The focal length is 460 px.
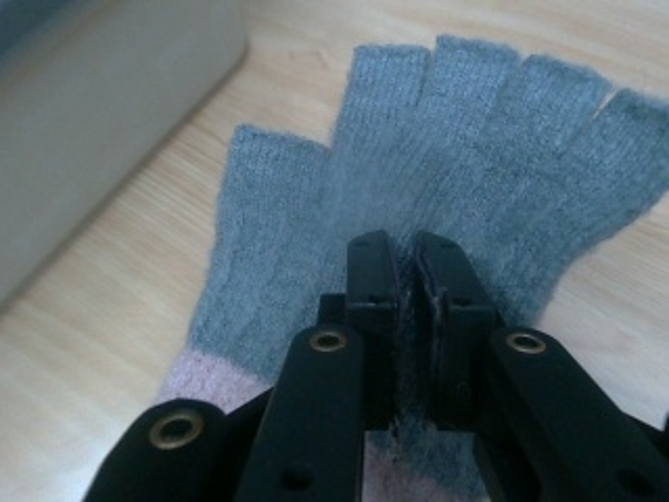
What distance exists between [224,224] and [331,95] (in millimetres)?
123

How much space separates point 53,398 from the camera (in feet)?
0.534

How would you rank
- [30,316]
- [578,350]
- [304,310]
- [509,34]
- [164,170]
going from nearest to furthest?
1. [304,310]
2. [578,350]
3. [30,316]
4. [164,170]
5. [509,34]

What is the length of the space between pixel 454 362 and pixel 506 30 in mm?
210

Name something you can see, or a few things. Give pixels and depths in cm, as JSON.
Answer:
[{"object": "pink cuff", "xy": [214, 379], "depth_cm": 10.2}]

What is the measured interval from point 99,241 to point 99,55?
2.85 inches

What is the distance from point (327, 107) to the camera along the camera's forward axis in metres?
0.209

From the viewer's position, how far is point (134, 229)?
0.622ft

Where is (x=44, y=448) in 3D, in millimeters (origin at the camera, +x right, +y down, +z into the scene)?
(-97, 66, 156)

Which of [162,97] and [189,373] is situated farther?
[162,97]

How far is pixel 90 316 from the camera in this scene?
0.174m

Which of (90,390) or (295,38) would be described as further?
(295,38)

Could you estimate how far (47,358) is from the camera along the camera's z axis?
169 mm

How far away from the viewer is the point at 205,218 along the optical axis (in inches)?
7.45

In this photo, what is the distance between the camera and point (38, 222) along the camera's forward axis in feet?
0.553

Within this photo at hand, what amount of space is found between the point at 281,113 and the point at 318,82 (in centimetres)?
2.5

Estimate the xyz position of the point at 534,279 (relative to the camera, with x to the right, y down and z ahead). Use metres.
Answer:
(0.044, 0.006, 0.098)

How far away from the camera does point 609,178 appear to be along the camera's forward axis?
9.6 centimetres
